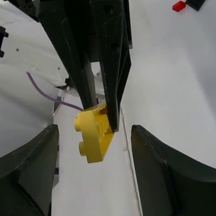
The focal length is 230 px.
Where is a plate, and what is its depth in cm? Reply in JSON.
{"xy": [95, 139], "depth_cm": 13.8}
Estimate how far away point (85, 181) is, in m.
0.73
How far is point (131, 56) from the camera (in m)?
0.64
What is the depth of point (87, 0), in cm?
17.0
